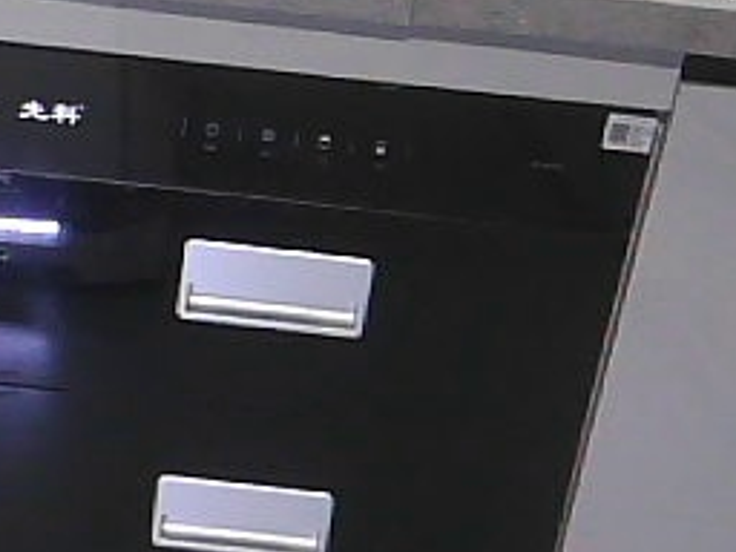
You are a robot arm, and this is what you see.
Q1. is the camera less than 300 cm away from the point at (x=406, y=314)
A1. Yep

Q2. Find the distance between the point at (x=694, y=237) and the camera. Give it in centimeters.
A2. It's 124.7 cm away.

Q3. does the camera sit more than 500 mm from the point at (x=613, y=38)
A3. Yep

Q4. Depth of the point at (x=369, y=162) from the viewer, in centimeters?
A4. The camera is 119.3 cm from the point at (x=369, y=162).

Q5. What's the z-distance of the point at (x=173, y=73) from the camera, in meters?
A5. Roughly 1.148 m from the viewpoint.

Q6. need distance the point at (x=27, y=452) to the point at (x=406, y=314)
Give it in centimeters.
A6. I get 36.6 cm.

